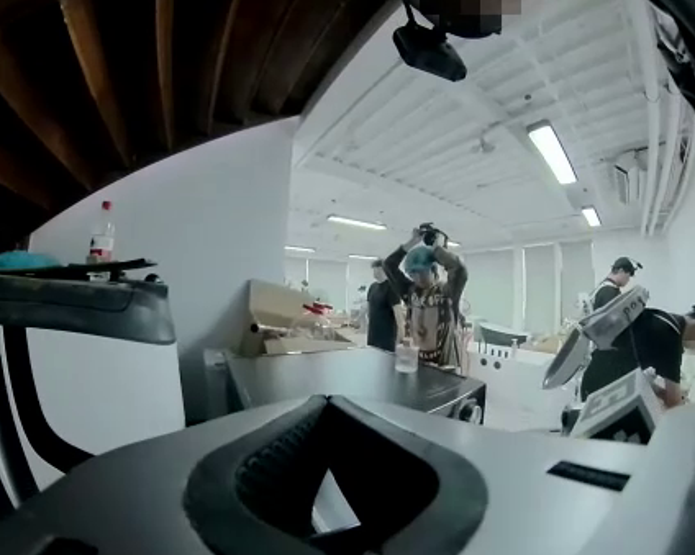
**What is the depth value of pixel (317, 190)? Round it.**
About 139 in

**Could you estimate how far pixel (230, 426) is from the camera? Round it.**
About 3 in

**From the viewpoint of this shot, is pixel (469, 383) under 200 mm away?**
No

